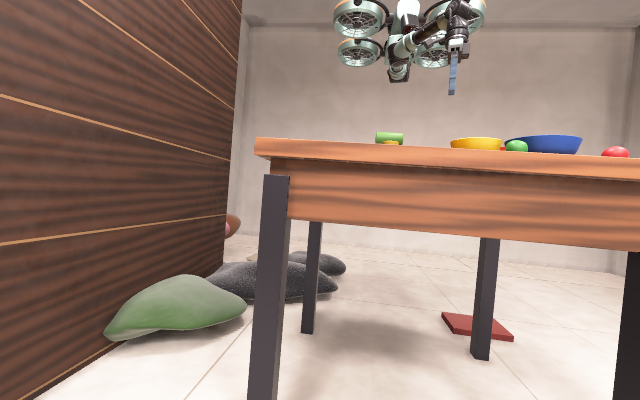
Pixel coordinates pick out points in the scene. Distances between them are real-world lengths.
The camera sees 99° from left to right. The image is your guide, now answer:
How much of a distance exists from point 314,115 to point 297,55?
2.906 feet

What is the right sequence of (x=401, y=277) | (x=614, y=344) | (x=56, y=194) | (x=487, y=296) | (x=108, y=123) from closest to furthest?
(x=56, y=194) → (x=108, y=123) → (x=487, y=296) → (x=614, y=344) → (x=401, y=277)

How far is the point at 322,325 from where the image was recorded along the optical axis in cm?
144.5

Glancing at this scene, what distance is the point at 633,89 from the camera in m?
3.312

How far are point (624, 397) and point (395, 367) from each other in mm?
703

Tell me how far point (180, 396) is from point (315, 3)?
3.949 metres

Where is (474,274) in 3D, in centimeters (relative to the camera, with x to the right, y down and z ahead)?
(156.0, 75.2, 279.3)

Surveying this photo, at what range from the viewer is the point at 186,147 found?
1454 mm

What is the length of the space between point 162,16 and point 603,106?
472.7 cm

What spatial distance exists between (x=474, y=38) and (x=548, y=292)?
3.133m

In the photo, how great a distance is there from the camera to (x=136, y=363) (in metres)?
1.029

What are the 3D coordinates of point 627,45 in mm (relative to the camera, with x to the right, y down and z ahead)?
(3735, -1876, 3360)

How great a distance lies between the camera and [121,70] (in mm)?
1031

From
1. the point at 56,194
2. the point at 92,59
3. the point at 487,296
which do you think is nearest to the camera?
the point at 56,194

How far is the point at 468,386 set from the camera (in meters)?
1.053

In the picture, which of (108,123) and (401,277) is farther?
(401,277)

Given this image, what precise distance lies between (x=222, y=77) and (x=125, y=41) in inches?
29.52

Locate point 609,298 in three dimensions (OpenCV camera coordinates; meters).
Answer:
(2.455, 0.835, 2.346)

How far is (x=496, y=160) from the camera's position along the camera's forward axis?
1.812 ft

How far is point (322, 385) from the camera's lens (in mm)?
992

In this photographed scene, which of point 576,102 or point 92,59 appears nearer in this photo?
point 92,59

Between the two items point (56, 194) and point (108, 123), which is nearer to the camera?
point (56, 194)

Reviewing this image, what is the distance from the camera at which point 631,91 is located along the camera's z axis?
3.335 meters
